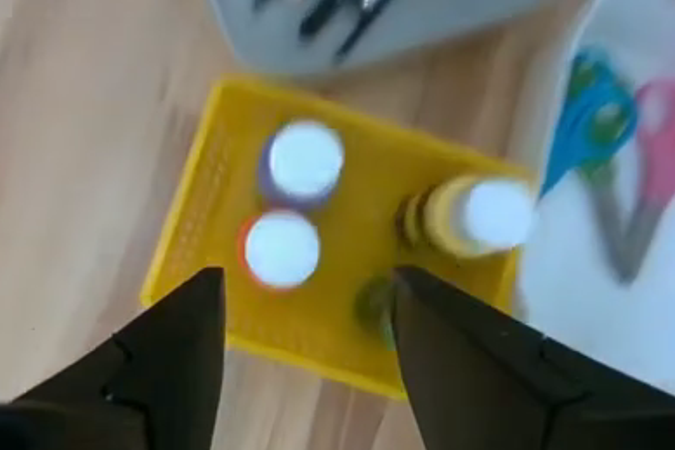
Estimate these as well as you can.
Question: Which of the yellow bottle and the white cap at (283, 240) sits nearer to my fingertips?
Answer: the white cap

Question: distance gripper fingertips→the yellow basket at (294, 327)?
Answer: 8in

